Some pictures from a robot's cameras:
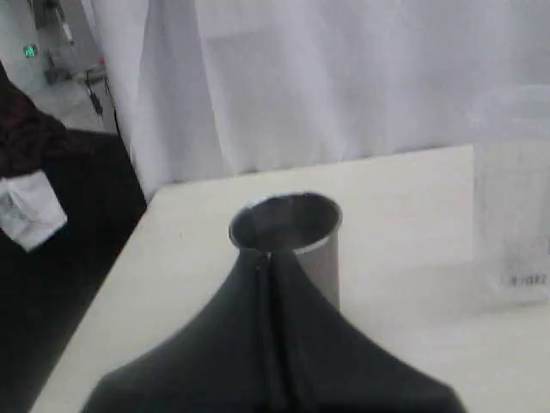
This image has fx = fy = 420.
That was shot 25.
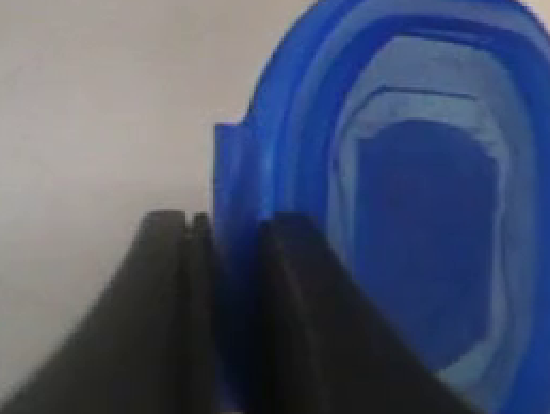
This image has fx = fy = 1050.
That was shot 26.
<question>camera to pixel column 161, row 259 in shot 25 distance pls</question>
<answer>Around 52 centimeters.</answer>
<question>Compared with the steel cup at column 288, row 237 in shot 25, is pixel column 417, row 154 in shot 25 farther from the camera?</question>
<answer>Yes.</answer>
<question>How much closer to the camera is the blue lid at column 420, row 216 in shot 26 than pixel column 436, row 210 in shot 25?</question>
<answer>35 centimeters.</answer>
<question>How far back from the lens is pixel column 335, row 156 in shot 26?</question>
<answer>Around 15 centimeters.</answer>
